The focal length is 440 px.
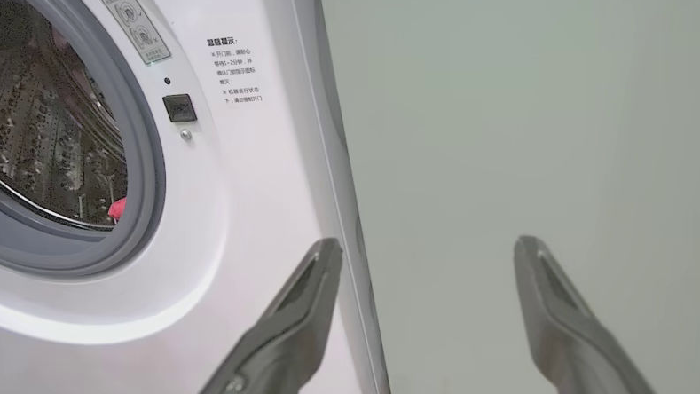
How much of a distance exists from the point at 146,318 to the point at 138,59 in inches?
11.51

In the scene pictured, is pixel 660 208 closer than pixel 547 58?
No

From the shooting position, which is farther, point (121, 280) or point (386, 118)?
point (121, 280)

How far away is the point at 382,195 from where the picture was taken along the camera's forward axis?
1.273ft

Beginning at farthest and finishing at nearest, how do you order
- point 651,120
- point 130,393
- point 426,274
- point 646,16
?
1. point 130,393
2. point 426,274
3. point 651,120
4. point 646,16

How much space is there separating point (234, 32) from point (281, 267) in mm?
209

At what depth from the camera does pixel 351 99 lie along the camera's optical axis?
1.159 ft

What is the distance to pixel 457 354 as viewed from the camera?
18.13 inches

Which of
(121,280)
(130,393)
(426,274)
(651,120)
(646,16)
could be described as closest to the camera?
(646,16)

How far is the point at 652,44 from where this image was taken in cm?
28.5

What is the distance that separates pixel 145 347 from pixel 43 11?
1.149 feet

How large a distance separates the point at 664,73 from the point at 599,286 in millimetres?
204

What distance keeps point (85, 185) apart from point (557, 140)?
1.872ft

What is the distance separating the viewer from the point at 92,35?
0.381 meters

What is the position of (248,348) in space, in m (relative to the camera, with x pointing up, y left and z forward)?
(-0.027, 0.018, 0.080)

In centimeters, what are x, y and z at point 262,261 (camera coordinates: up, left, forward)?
(-6.2, 8.2, 43.2)

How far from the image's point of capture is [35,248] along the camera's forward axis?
1.795ft

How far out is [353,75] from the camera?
0.344 meters

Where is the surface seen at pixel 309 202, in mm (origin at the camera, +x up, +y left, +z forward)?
(-5, 34, 391)

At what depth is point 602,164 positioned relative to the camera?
0.332 meters

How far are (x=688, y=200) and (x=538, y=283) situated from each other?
1.143ft

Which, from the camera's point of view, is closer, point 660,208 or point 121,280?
point 660,208

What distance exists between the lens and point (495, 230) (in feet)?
1.246
